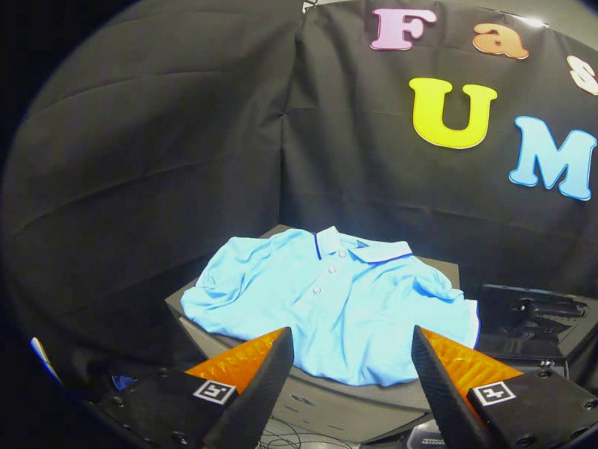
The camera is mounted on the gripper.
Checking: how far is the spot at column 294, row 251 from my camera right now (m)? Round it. around 0.43 m
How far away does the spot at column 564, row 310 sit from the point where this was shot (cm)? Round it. around 21 cm
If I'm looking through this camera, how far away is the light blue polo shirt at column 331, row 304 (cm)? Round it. around 28 cm
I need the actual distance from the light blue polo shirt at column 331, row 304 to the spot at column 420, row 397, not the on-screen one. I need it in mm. around 161 mm
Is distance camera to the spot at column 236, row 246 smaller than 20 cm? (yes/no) no
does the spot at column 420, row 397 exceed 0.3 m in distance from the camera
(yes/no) no
